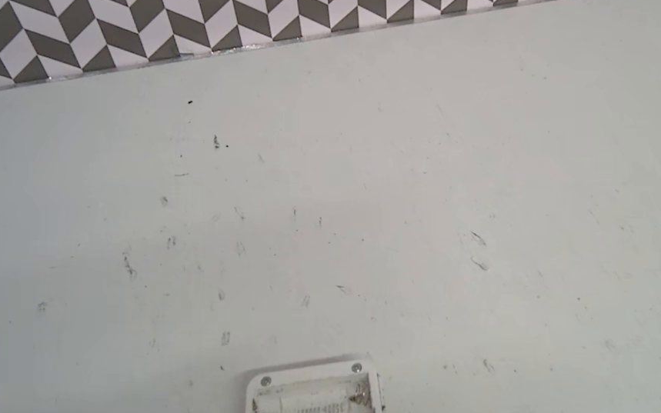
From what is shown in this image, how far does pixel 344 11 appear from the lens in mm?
440

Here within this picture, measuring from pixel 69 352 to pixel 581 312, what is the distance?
232 mm

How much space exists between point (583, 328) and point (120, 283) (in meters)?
0.221

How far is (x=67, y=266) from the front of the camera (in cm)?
27.9

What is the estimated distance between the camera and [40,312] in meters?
0.262

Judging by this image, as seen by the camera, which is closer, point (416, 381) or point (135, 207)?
point (416, 381)

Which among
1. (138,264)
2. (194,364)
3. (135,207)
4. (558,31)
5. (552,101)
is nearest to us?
(194,364)

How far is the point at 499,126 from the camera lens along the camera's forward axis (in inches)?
12.69

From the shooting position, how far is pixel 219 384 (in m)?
0.226

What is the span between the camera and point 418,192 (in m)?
0.289

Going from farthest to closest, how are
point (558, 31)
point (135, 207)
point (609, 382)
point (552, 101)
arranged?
1. point (558, 31)
2. point (552, 101)
3. point (135, 207)
4. point (609, 382)

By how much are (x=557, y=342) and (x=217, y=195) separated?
0.193m

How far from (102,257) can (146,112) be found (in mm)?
118

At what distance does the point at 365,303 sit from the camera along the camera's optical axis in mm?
245

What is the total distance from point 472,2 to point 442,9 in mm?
28

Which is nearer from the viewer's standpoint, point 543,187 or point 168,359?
point 168,359

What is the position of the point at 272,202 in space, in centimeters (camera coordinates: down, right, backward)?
(-0.1, -3.0, -29.6)

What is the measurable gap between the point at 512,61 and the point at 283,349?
26.0cm

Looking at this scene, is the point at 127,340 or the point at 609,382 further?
the point at 127,340

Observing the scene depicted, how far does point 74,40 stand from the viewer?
42.2 centimetres

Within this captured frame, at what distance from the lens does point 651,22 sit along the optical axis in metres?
0.388

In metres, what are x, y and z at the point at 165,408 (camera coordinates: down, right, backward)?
(0.078, -0.066, -0.223)

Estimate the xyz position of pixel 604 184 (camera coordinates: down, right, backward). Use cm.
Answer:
(-1.2, 15.7, -28.0)
